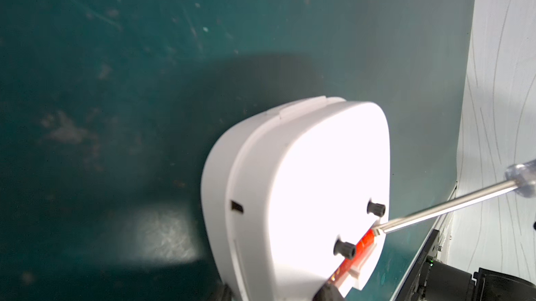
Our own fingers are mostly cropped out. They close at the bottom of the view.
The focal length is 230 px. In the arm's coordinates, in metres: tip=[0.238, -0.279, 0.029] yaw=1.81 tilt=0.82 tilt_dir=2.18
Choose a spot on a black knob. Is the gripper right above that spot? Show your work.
Black knob: pixel (346, 249)
Where the gripper would land: (277, 298)
Offset right in the picture ~ 0.020 m
Offset up in the picture ~ 0.021 m
Picture right, in the arm's axes = (cos(yaw), sin(yaw)) = (cos(1.81), sin(1.81)) = (-0.237, 0.972)
Picture up, in the arm's axes = (-sin(yaw), cos(yaw)) = (-0.972, -0.237)
Move = offset right * picture right + offset up * picture up = 0.020 * (-0.237, 0.972) + 0.021 * (-0.972, -0.237) = (-0.025, 0.014) m
Target = tip + move = (0.238, -0.279) + (-0.025, 0.014) = (0.213, -0.265) m
Length of the move = sqrt((-0.025)**2 + 0.014**2) = 0.029 m
Lined up (within 0.02 m)? 0.029 >= 0.02, so no
